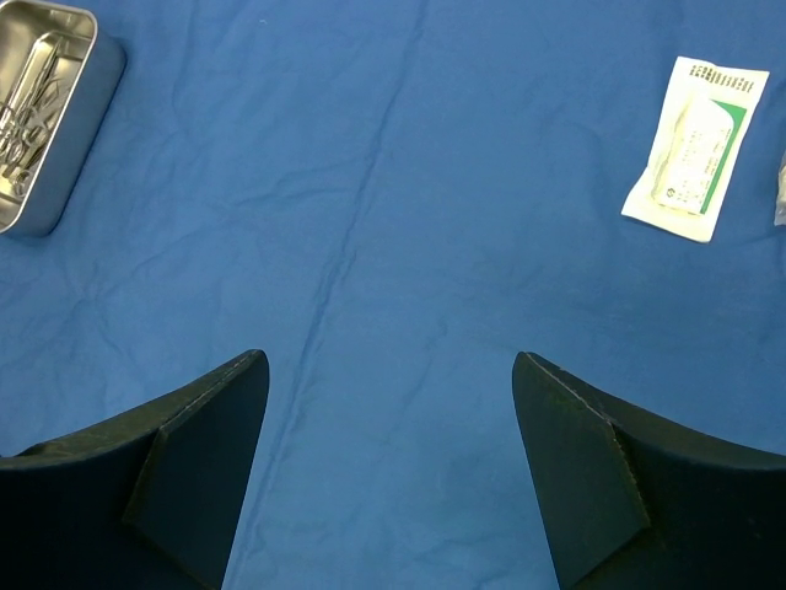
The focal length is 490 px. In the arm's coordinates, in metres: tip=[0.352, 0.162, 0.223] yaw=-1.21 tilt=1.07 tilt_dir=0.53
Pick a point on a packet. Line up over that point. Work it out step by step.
Packet: at (710, 101)
Spot straight below the gripper: (473, 368)
Offset right in the image ≈ 0.172 m
Offset up in the image ≈ 0.186 m
Image right, in the arm's axes = (cos(yaw), sin(yaw)) = (cos(-1.21), sin(-1.21)) = (0.353, -0.936)
Image up, in the arm's axes = (-sin(yaw), cos(yaw)) = (0.936, 0.353)
Move = offset right * image right + offset up * image up = 0.172 * (0.353, -0.936) + 0.186 * (0.936, 0.353) = (0.235, -0.095) m
Target = tip + move = (0.352, 0.162) + (0.235, -0.095) = (0.587, 0.067) m
Distance to move = sqrt(0.235^2 + (-0.095)^2) = 0.253 m
Already lined up (within 0.02 m)? 0.253 >= 0.02, so no
